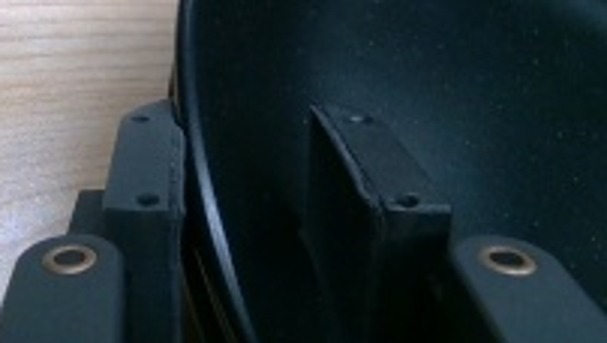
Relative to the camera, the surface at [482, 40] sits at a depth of 20.2 cm.
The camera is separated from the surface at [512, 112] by 20.0 cm.
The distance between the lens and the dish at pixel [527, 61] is 20.8 cm.
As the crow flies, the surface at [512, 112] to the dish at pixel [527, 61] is 1.9 cm.
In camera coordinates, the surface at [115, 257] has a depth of 6.8 cm.
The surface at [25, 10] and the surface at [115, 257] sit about 10.4 cm from each other.
